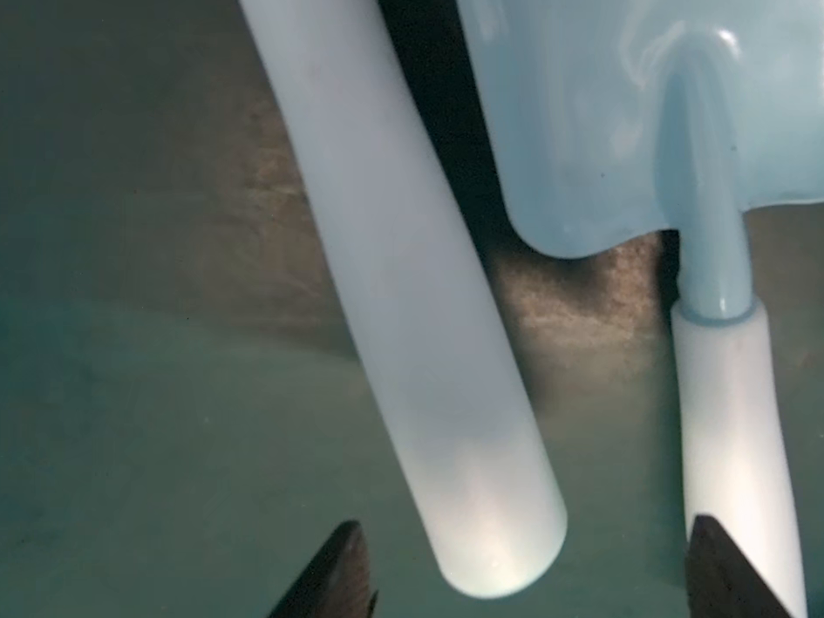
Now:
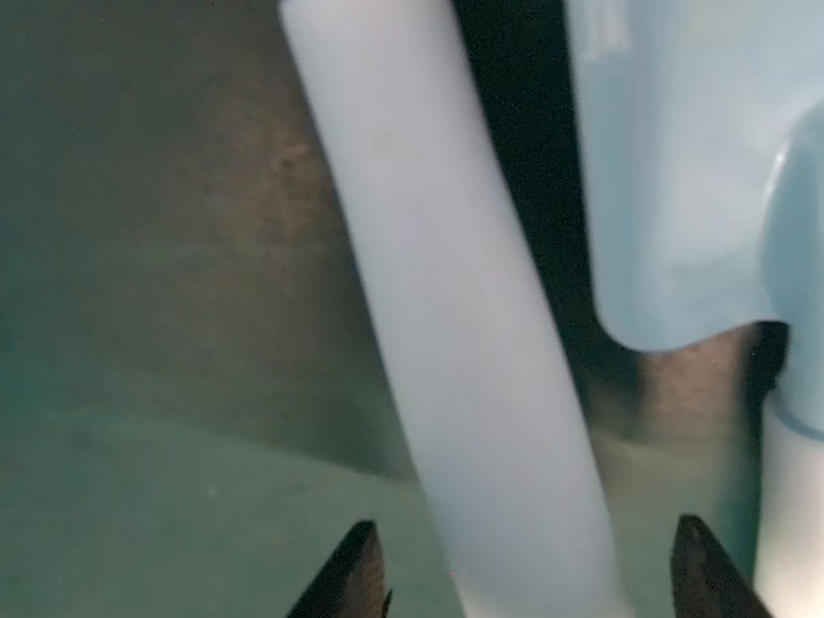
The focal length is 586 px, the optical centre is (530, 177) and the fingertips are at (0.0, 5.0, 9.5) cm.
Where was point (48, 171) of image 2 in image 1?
[61, 133]
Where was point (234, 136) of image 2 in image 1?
[210, 96]
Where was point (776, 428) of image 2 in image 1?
[680, 324]
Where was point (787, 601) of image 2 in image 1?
[709, 481]
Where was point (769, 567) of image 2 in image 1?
[691, 452]
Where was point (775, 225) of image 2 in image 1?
[660, 147]
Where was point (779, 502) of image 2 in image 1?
[690, 390]
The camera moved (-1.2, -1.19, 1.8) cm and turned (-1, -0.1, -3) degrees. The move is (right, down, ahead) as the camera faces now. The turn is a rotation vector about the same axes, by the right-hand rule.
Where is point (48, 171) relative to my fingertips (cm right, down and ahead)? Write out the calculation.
In image 1: (61, 133)
Lens distortion: small
Corrected for the turn = (61, 133) rotated by (1, 0.1, 3) degrees = (65, 98)
Parallax in y = 98 - 171 = -73 px
Pixels from centre = 98 - 177 = -79 px
Depth = (focal length × move down - pixels from centre × move ahead) / parallax = (586 × (-1.19) - (-79) × 1.8) / (-73) = (-697.34 - (-142.2)) / (-73) = -555.14 / (-73) = 7.6 cm
Right of the camera = (x - centre x) × depth / focal length = (48 - 530) × 7.6 / 586 = -6.3 cm
Down from the camera = (y - centre y) × depth / focal length = (171 - 177) × 7.6 / 586 = -0.1 cm
Offset = (right, down, depth) - fingertips = (-6.3, -0.1, 7.6) - (0.0, 5.0, 9.5) = (-6.3, -5.1, -1.9) cm
Would the fingertips close on that exact spot? no
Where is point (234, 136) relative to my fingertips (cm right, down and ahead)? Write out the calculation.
In image 1: (210, 96)
Lens distortion: small
Corrected for the turn = (210, 96) rotated by (1, 0.1, 3) degrees = (215, 69)
Parallax in y = 69 - 136 = -67 px
Pixels from centre = 69 - 177 = -108 px
Depth = (focal length × move down - pixels from centre × move ahead) / parallax = (586 × (-1.19) - (-108) × 1.8) / (-67) = (-697.34 - (-194.4)) / (-67) = -502.94 / (-67) = 7.5 cm
Right of the camera = (x - centre x) × depth / focal length = (234 - 530) × 7.5 / 586 = -3.8 cm
Down from the camera = (y - centre y) × depth / focal length = (136 - 177) × 7.5 / 586 = -0.5 cm
Offset = (right, down, depth) - fingertips = (-3.8, -0.5, 7.5) - (0.0, 5.0, 9.5) = (-3.8, -5.5, -2.0) cm
Would the fingertips close on that exact spot? no
